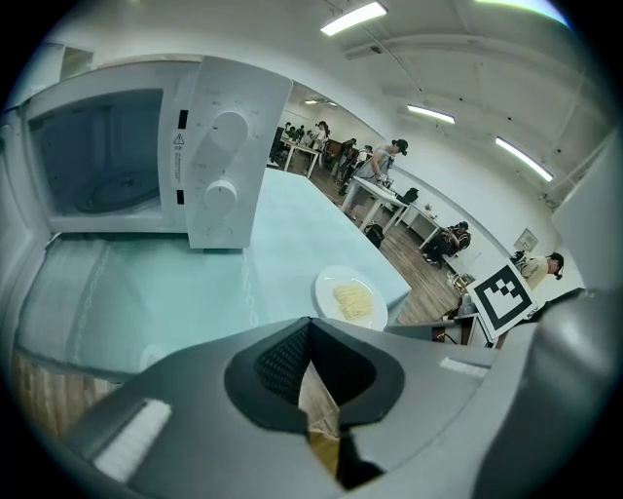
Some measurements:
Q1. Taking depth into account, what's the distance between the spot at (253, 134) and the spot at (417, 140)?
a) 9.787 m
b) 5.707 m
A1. b

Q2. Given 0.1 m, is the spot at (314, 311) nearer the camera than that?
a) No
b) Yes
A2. a

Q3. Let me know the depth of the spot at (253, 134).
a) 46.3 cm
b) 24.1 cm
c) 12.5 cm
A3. c

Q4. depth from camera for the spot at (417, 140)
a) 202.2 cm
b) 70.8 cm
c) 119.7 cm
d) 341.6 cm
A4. d

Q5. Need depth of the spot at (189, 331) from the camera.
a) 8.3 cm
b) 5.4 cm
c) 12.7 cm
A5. c

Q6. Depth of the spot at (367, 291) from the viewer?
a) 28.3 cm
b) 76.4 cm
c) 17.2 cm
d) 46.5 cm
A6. a

